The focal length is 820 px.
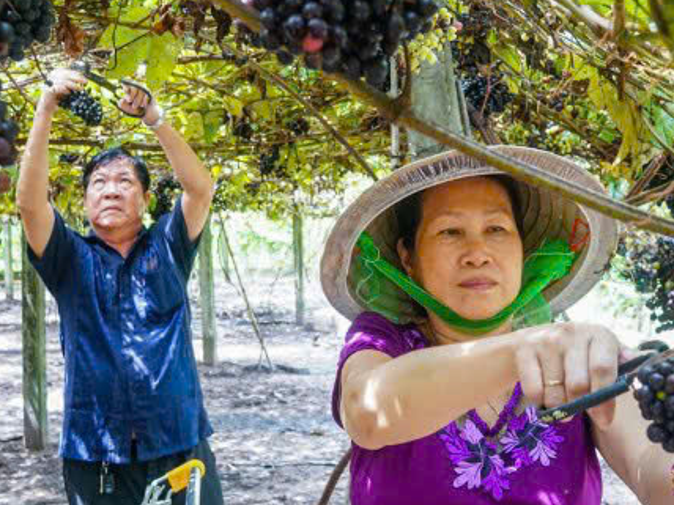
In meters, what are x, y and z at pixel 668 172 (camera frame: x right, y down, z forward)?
(1.25, -0.30, 3.10)

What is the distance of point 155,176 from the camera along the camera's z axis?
7.39 metres

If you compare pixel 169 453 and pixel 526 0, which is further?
pixel 169 453

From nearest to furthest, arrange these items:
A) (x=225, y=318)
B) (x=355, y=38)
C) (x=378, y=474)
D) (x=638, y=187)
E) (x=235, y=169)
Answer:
(x=355, y=38)
(x=378, y=474)
(x=638, y=187)
(x=235, y=169)
(x=225, y=318)

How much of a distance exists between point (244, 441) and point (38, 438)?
1740 mm

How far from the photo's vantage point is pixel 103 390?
2988 millimetres

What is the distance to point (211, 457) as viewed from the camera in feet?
11.0

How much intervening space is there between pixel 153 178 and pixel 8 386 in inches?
166

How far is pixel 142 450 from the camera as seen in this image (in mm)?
2952

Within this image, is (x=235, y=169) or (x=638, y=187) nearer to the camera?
(x=638, y=187)

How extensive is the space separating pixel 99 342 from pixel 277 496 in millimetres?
3064

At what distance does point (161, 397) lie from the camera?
118 inches

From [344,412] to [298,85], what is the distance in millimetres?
2440

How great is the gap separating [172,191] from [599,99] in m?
4.35

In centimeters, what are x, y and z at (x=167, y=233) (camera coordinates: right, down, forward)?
(-64, -7, 312)

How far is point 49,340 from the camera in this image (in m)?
14.9

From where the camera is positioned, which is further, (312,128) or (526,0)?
(312,128)

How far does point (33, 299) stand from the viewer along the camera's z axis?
21.4 feet

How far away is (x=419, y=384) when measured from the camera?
120cm

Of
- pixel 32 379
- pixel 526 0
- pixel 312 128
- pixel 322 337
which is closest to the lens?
pixel 526 0

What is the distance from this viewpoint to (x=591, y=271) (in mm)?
2002

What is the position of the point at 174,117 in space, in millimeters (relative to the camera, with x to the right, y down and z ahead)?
(-989, -821, 4960)

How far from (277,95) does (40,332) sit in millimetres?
3583
